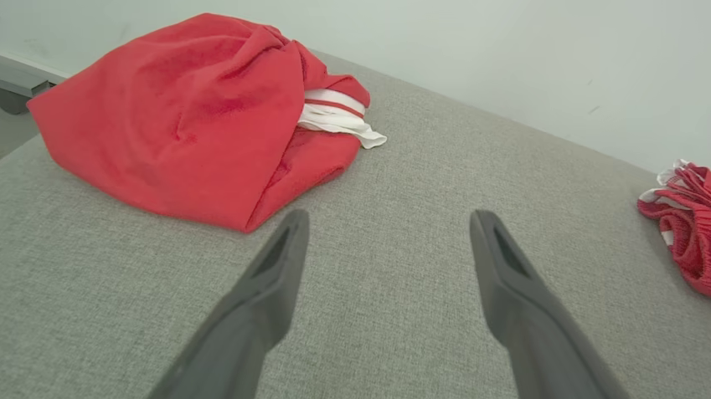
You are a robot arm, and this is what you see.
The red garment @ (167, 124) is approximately 15.1 cm in width.
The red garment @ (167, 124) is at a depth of 23.1 cm.
